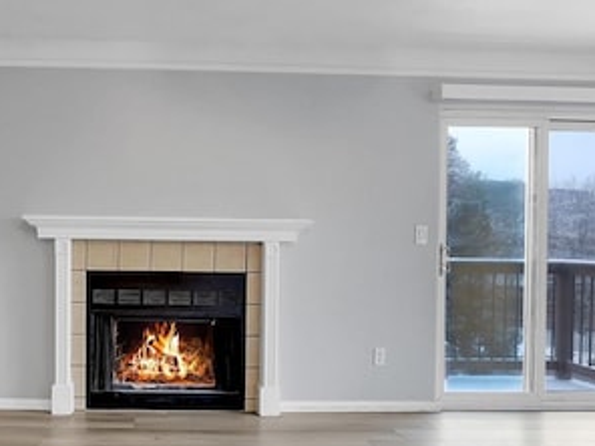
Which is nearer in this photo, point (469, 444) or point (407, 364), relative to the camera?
point (469, 444)

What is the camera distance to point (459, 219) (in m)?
5.23

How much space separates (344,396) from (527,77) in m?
2.42

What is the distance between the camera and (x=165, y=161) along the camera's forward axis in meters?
4.71

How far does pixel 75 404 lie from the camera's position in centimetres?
449

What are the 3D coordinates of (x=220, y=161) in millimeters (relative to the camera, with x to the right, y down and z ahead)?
(-515, -399, 4784)

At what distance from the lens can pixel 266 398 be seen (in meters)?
4.71

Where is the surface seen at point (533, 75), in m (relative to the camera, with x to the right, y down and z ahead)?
(1.50, -0.96, 5.18)

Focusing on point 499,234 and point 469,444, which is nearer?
point 469,444

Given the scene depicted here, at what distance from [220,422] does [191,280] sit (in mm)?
940

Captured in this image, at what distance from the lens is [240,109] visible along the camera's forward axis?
4.82 m

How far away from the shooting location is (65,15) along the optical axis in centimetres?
397

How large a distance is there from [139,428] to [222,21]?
7.88ft

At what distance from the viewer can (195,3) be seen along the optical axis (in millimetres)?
3860

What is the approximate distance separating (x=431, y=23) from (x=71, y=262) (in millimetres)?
2575

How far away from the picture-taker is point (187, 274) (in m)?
4.73

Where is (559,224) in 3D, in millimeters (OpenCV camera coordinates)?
(1764, 19, 5427)

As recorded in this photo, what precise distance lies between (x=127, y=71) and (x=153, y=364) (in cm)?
195

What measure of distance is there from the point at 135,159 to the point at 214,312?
1.13 metres

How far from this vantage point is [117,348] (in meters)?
4.72

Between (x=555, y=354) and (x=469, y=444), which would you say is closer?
(x=469, y=444)
